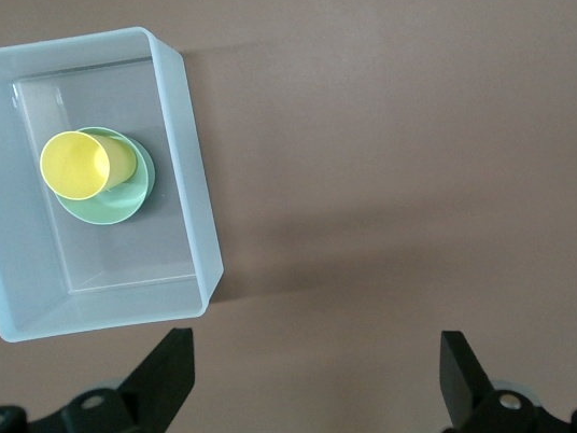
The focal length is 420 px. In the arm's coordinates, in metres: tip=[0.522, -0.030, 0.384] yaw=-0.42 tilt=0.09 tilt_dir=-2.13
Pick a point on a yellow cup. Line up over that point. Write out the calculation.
Yellow cup: at (82, 164)
Going straight down, the gripper lands at: (341, 174)
Gap right in the picture ~ -0.300 m
Gap up in the picture ~ 0.028 m
Picture right, in the arm's axes = (cos(yaw), sin(yaw)) = (cos(-0.42), sin(-0.42)) = (0.913, -0.408)
Picture up, in the arm's axes = (-sin(yaw), cos(yaw)) = (0.408, 0.913)
Move = gap right * picture right + gap up * picture up = -0.300 * (0.913, -0.408) + 0.028 * (0.408, 0.913) = (-0.262, 0.148) m
New position = tip + move = (0.522, -0.030) + (-0.262, 0.148) = (0.260, 0.118) m
Length of the move = sqrt((-0.262)**2 + 0.148**2) = 0.301 m
Lined up before moving (within 0.02 m)? 0.301 >= 0.02, so no
